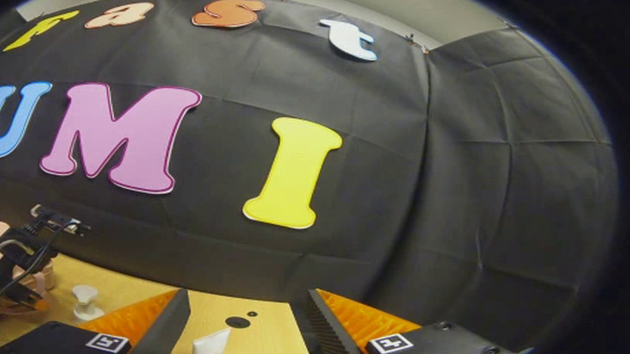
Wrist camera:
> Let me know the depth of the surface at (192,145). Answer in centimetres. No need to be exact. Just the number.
47
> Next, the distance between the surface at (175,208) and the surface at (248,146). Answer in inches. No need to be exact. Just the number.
9
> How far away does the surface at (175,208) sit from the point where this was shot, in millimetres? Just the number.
454
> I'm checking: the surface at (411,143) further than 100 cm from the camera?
no
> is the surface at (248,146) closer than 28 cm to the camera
no
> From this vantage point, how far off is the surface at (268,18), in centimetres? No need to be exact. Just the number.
57
